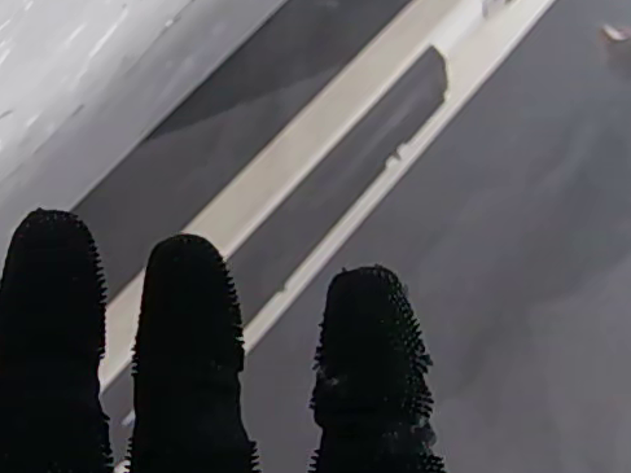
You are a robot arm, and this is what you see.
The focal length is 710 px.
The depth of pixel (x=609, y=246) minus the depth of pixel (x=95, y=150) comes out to 0.251 m.
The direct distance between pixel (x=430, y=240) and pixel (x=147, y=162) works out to 0.249 m.
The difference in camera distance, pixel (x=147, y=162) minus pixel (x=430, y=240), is -0.091 m.
